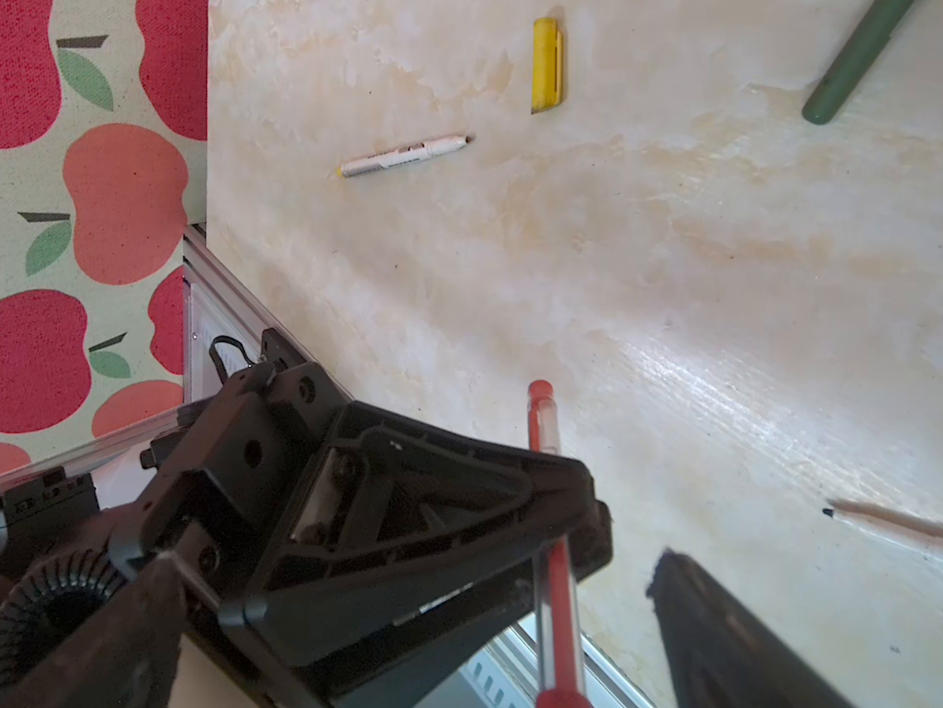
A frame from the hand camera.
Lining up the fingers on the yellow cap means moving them 0.065 metres right and 0.062 metres up.
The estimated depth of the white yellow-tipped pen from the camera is 0.350 metres.
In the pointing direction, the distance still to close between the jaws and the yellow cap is 0.223 metres.
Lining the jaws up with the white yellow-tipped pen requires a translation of 0.009 metres left and 0.005 metres up.
